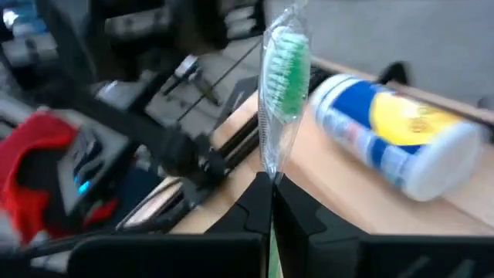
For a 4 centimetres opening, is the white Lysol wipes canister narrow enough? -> No.
